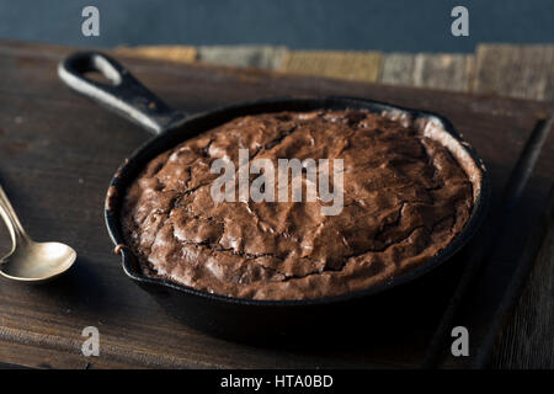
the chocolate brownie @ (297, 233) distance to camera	52.5 cm
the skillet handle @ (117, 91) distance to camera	65.8 cm
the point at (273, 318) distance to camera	50.0 cm
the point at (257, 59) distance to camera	92.9 cm
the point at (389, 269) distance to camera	50.8 cm
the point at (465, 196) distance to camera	55.1 cm
